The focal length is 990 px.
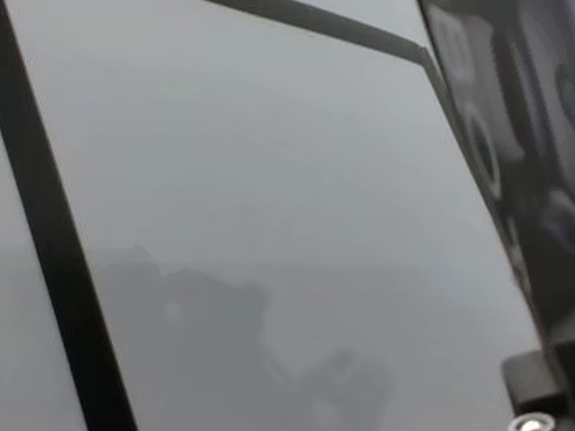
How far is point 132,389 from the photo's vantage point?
0.879 feet

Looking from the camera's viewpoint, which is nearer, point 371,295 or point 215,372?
point 215,372

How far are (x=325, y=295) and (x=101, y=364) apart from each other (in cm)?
11.8

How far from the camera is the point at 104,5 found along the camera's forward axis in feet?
1.076

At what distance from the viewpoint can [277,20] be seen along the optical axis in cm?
42.0

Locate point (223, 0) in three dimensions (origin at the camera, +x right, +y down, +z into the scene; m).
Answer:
(-0.025, -0.085, 0.390)

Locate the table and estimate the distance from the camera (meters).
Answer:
(247, 157), 0.359 meters

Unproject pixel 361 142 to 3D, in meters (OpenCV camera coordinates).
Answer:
(0.033, -0.033, 0.437)

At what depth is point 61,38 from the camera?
305 mm

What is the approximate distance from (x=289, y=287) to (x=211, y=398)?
2.58 inches

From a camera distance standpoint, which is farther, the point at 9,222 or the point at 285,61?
the point at 285,61

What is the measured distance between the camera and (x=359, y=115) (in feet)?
1.462

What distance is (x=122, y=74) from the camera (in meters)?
0.320

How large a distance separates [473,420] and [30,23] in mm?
237

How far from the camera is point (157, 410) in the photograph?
0.890 feet

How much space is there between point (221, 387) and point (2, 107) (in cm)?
10.2

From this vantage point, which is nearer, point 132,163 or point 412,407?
point 132,163

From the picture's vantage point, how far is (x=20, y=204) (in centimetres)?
26.4
